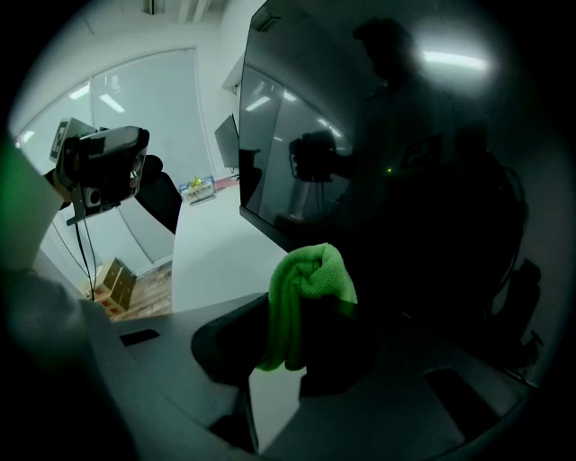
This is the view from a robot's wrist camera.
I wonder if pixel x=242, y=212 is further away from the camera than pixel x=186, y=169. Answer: no
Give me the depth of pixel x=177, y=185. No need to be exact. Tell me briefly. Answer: 48 inches.
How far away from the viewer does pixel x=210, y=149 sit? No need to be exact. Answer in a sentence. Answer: That's 49 inches.
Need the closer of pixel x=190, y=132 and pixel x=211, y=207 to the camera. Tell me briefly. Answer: Looks like pixel x=211, y=207.
